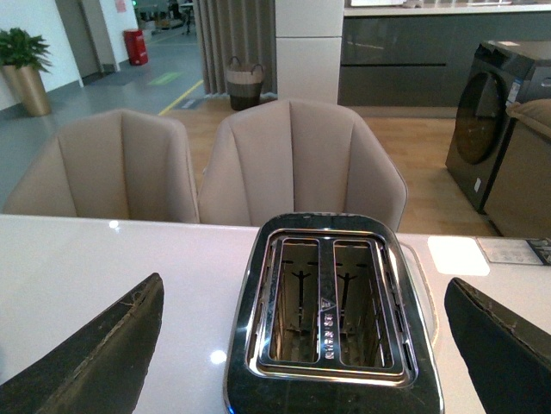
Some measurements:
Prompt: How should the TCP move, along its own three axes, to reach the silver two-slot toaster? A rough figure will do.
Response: Right by 4 centimetres, down by 14 centimetres and forward by 12 centimetres.

